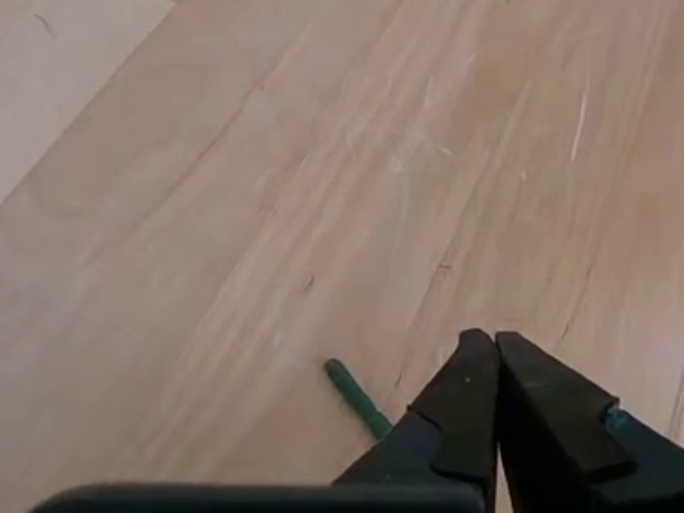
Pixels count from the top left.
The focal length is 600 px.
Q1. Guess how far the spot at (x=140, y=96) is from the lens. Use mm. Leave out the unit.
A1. 153

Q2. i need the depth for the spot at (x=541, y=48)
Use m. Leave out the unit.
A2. 0.200

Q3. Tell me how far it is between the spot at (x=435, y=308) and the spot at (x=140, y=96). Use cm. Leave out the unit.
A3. 9.1

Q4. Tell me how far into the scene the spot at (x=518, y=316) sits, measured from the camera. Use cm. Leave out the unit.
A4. 17.1

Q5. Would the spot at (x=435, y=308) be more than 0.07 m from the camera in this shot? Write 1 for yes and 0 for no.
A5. 1

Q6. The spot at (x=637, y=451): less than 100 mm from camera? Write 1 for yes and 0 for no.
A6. 1

